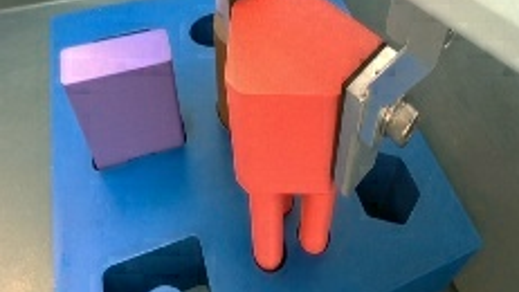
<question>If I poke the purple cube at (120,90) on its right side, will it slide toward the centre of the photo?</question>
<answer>No.</answer>
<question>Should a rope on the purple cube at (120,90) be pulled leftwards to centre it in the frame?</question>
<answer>No.</answer>
